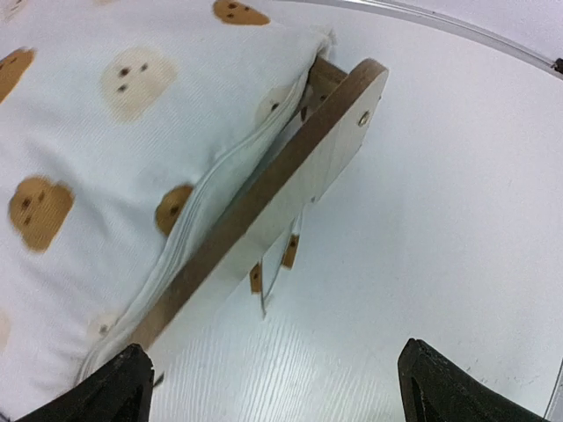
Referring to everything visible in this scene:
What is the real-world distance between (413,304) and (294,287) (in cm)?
11.6

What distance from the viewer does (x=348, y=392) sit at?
25.0 cm

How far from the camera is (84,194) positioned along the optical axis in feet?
0.426

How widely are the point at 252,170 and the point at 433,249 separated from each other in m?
0.197

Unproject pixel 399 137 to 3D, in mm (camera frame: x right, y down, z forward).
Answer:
(128, -77, 287)

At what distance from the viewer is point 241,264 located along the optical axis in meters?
0.170

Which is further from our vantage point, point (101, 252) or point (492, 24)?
point (492, 24)

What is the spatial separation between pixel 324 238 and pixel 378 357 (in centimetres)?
12.7

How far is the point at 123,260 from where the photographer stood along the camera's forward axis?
0.481 ft

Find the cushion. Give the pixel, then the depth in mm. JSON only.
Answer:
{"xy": [98, 141], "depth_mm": 126}

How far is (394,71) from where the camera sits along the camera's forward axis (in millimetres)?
300

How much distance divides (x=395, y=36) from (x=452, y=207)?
218 mm

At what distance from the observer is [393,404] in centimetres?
24.2

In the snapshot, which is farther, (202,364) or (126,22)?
(202,364)

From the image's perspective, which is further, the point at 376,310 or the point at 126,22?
the point at 376,310

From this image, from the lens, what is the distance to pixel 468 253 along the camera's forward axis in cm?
26.0

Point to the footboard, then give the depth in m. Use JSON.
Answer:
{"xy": [265, 207], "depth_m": 0.135}

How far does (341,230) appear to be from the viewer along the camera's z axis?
0.908 feet

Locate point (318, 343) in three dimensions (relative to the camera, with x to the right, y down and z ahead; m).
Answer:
(0.040, 0.122, 0.261)
